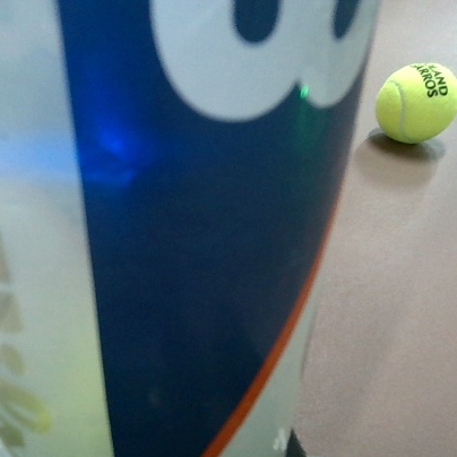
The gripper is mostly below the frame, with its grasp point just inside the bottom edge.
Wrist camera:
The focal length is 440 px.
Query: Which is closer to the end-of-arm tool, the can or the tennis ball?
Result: The can
